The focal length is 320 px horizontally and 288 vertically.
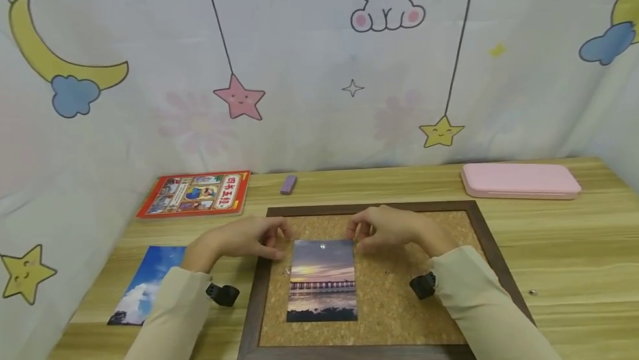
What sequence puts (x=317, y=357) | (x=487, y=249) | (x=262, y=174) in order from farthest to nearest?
(x=262, y=174), (x=487, y=249), (x=317, y=357)

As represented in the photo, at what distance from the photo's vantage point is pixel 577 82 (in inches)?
22.09

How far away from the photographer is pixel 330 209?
0.609m

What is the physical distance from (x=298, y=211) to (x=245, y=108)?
0.793ft

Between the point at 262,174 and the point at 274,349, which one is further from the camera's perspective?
the point at 262,174

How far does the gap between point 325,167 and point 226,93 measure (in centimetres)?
27.6

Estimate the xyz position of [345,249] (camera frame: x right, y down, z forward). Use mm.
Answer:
(45, 132, 543)

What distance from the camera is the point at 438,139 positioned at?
2.129 ft

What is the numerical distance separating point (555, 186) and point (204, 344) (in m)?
0.673

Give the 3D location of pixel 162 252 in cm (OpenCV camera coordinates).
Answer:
(-27.8, 14.3, 57.2)

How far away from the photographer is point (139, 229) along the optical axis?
0.617 m

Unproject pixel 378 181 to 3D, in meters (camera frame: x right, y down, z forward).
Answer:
(0.125, 0.004, 0.668)

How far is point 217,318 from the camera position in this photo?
0.476 m

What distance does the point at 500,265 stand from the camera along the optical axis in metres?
0.491

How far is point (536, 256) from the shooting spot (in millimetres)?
512

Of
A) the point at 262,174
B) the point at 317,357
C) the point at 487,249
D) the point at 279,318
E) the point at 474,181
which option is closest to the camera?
the point at 317,357

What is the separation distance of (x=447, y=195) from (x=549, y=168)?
0.733ft

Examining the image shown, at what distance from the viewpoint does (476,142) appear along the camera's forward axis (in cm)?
66.5

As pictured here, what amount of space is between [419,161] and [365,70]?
266mm

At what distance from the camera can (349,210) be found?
0.606 m

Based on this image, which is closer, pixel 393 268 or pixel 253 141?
pixel 393 268

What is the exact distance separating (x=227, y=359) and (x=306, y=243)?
0.216 m

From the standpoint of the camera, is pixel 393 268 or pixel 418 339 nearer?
pixel 418 339
